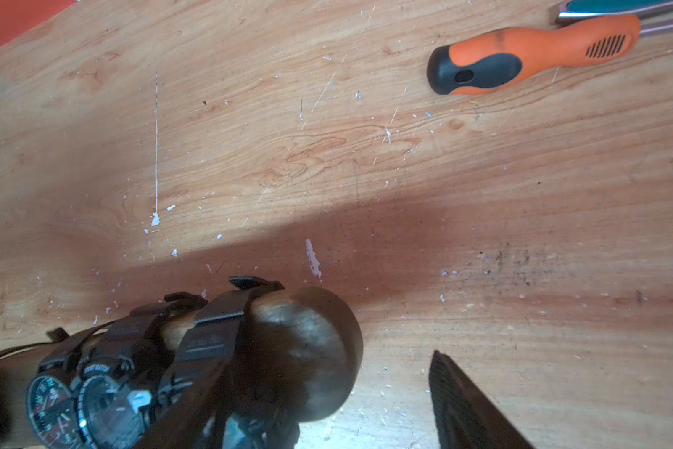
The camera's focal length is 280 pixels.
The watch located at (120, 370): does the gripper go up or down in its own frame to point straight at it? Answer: down
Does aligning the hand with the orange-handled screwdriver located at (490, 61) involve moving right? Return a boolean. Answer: true
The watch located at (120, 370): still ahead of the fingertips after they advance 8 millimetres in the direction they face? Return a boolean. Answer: true
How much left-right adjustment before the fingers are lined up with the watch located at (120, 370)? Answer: left 94 millimetres
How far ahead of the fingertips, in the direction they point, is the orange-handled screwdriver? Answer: 130 millimetres
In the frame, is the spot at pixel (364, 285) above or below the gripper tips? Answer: above
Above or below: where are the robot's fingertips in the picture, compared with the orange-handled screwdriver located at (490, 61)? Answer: below
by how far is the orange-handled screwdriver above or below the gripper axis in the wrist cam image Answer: up 87 millimetres
